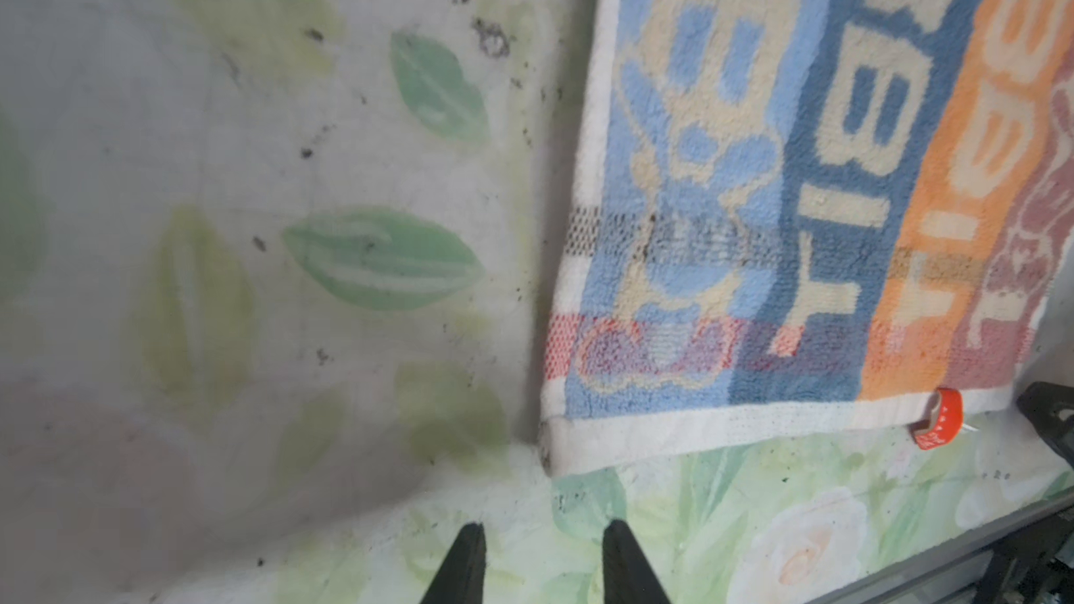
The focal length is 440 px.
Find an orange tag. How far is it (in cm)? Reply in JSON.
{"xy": [936, 432], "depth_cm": 19.0}
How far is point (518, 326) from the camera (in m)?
0.106
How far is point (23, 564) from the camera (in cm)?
8.1
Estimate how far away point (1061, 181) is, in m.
0.180
